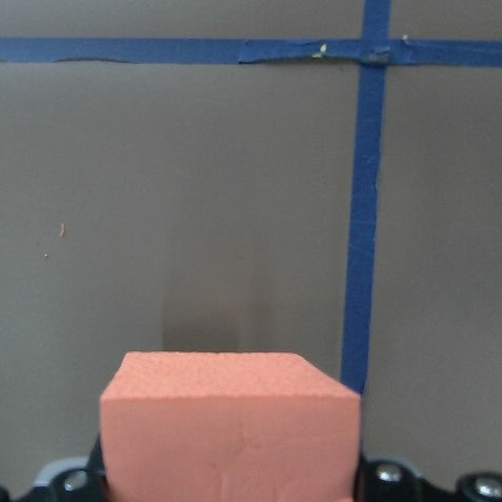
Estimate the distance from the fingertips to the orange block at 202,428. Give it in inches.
2
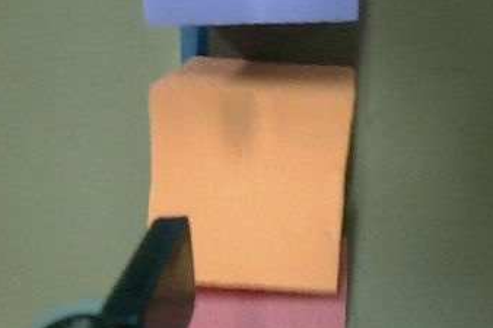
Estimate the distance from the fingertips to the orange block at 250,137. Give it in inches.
2
